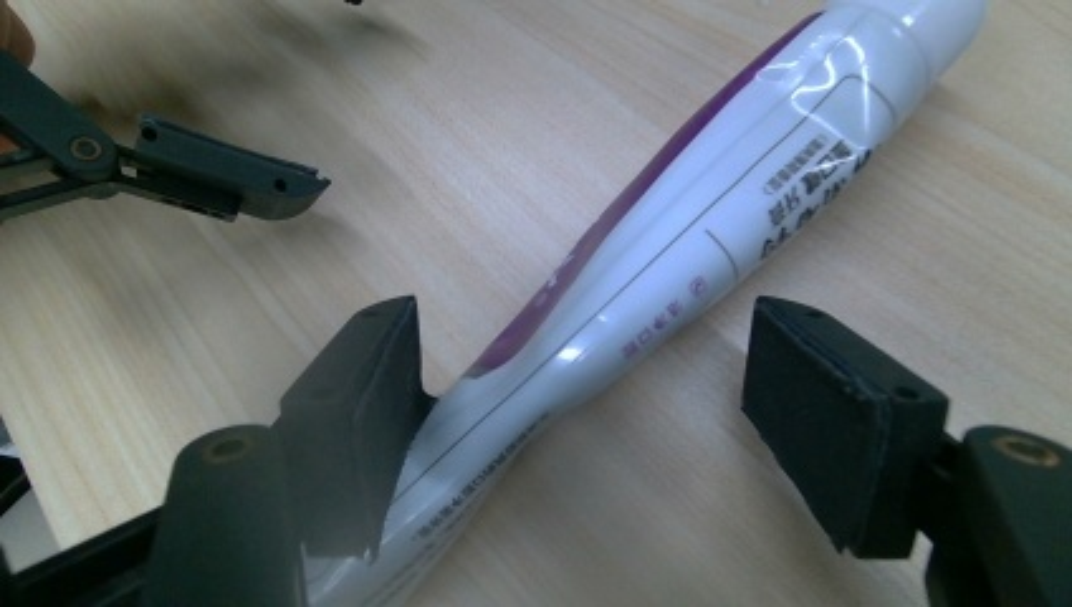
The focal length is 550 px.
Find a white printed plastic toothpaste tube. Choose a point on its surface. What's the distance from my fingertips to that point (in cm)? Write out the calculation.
Where the fingertips would meet: at (578, 345), depth ≈ 11.2 cm
White printed plastic toothpaste tube: at (774, 145), depth ≈ 10.1 cm
Ahead = object depth - fingertip depth = 10.1 - 11.2 = -1.1 cm
Right of the fingertips ≈ 3.5 cm
Down from the fingertips ≈ -3.8 cm
Distance = sqrt(ahead^2 + right^2 + down^2) = sqrt((-1.1)^2 + 3.5^2 + (-3.8)^2) = 5.3 cm
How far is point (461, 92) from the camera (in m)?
0.157
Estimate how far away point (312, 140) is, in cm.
16.5
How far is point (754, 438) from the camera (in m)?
0.113
